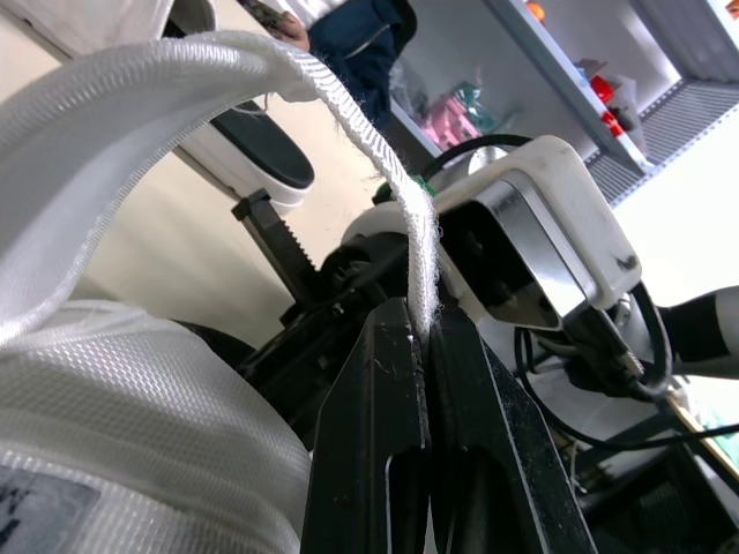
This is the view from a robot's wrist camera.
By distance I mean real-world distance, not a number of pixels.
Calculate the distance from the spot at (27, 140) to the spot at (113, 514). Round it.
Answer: 2 in
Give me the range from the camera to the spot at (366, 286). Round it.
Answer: 5 in
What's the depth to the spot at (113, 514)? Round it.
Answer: 3 in
